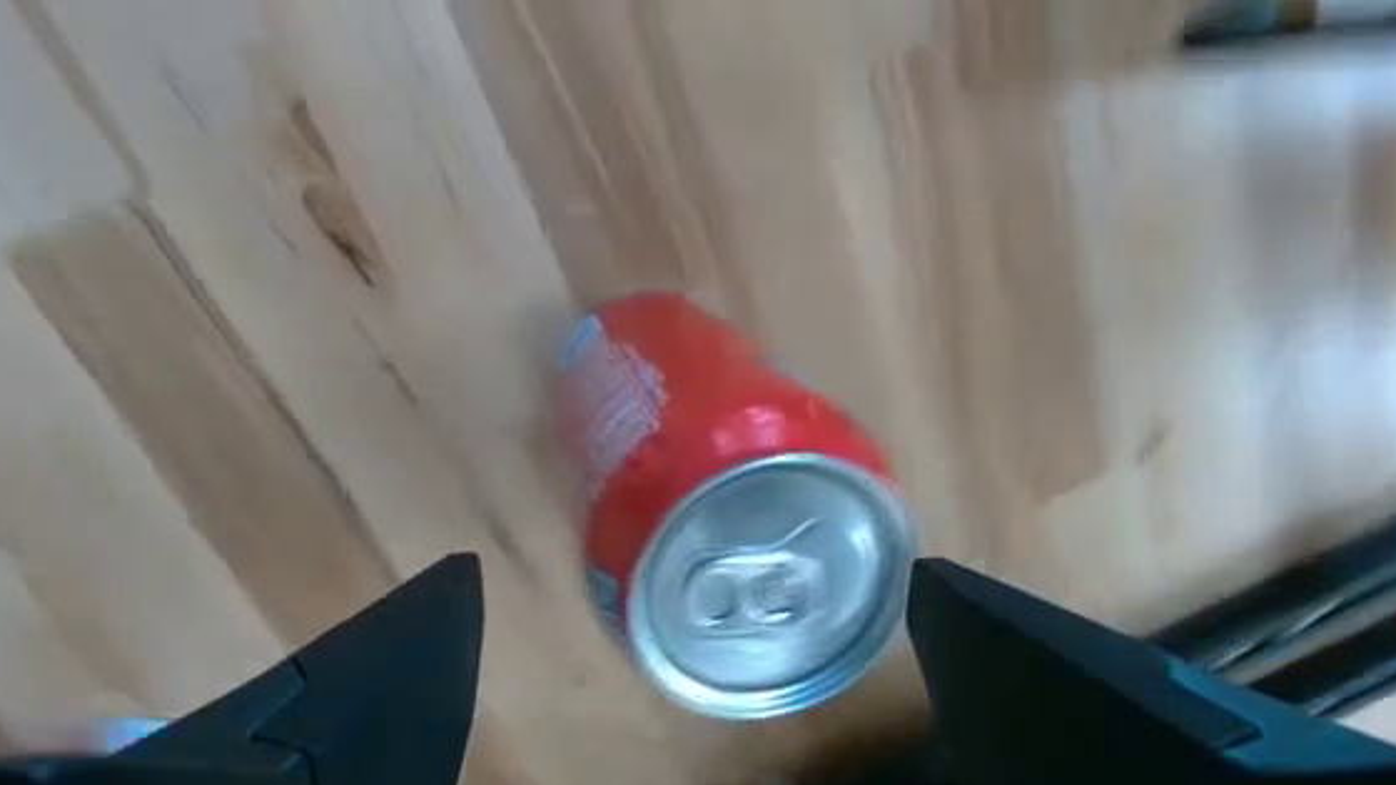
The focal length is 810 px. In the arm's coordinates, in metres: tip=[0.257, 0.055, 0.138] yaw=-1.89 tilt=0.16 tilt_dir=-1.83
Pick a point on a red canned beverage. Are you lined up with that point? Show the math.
Red canned beverage: pixel (751, 527)
Where the gripper would land: (673, 501)
Gap right in the image ≈ 0.015 m
Gap up in the image ≈ -0.007 m
Image right, in the arm's axes = (cos(yaw), sin(yaw)) = (cos(-1.89), sin(-1.89)) = (-0.314, -0.949)
Image up, in the arm's axes = (-sin(yaw), cos(yaw)) = (0.949, -0.314)
Move = gap right × image right + gap up × image up = 0.015 × (-0.314, -0.949) + (-0.007) × (0.949, -0.314) = (-0.011, -0.012) m
Target = tip + move = (0.257, 0.055) + (-0.011, -0.012) = (0.246, 0.043) m
Length of the move = √((-0.011)² + (-0.012)²) = 0.016 m
Lined up (within 0.02 m)? 0.016 < 0.02, so yes
